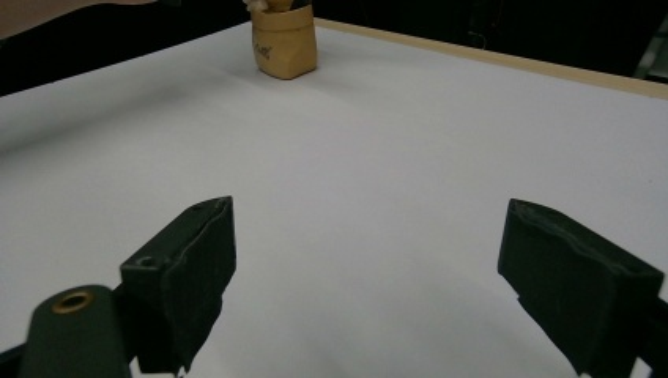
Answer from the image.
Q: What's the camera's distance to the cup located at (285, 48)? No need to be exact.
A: 398mm
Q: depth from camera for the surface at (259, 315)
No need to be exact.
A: 187mm
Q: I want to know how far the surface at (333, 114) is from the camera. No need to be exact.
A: 348mm
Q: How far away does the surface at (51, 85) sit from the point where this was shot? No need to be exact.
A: 481mm
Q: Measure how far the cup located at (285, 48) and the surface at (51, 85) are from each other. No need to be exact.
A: 354mm
